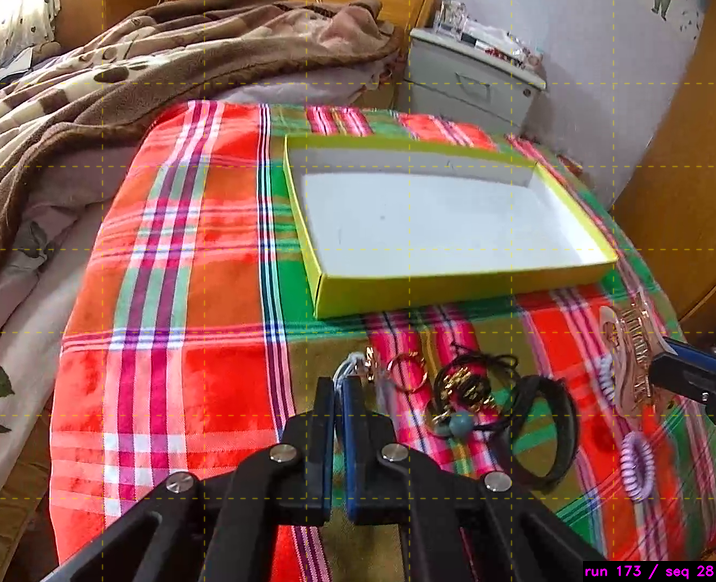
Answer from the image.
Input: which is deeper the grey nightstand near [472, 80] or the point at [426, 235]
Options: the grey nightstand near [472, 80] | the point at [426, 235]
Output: the grey nightstand near [472, 80]
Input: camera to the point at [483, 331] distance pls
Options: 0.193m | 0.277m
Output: 0.193m
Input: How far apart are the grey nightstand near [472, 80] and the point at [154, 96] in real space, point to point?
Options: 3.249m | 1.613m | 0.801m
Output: 0.801m
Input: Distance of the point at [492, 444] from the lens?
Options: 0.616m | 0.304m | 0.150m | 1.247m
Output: 0.150m
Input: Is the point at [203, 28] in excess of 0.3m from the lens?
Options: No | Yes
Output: Yes
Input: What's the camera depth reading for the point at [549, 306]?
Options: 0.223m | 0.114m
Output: 0.223m
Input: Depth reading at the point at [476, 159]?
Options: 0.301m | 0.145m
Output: 0.301m
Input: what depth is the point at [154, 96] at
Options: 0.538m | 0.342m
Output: 0.342m
